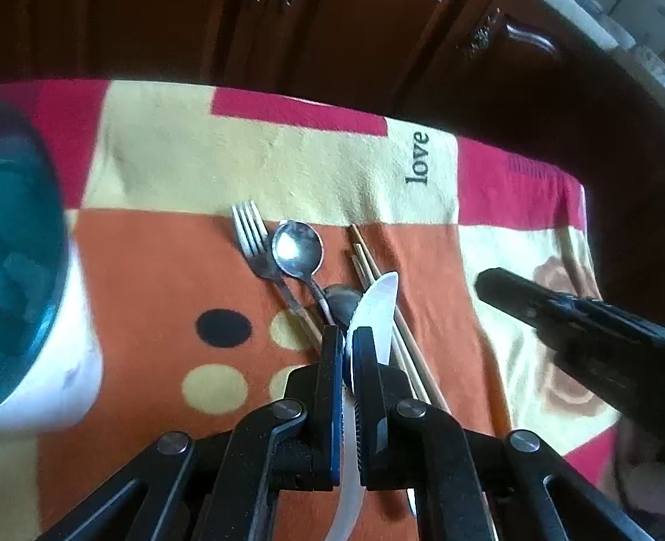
Prompt: Tell me the distance from the viewpoint to the point at (224, 325). Answer in mm. Roughly is fine. Spell it out.
Response: Two hundred thirty-five millimetres

Prompt: Which has the lower depth value, the point at (101, 344) or the point at (521, 304)?
Response: The point at (521, 304)

Prompt: What is the depth value of the point at (403, 353)? Answer in mm. Roughly is fine. Spell it out.
Response: Two hundred sixty-six millimetres

Prompt: Okay, the point at (466, 12) versus the point at (466, 187): which one's closer to the camera?
Response: The point at (466, 187)

Prompt: Along the viewing direction, how far away is the point at (222, 256)? Answer in mm. Roughly is fine. Spell it out.
Response: Two hundred fifty-nine millimetres

